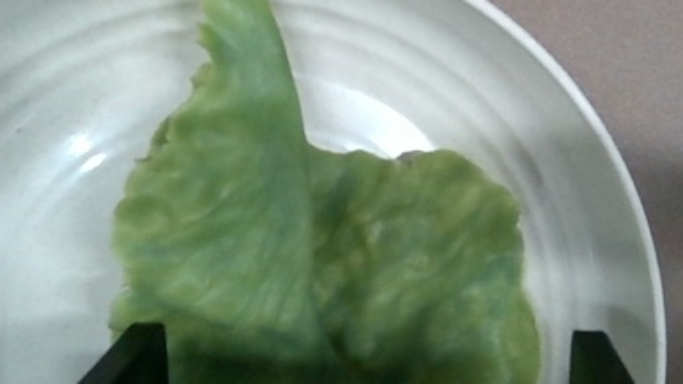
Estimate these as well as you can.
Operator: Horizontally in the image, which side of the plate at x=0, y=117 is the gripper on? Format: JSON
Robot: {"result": "right"}
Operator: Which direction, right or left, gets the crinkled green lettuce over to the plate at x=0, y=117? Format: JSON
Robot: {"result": "left"}
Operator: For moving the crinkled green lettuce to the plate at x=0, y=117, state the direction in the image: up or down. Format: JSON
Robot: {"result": "up"}
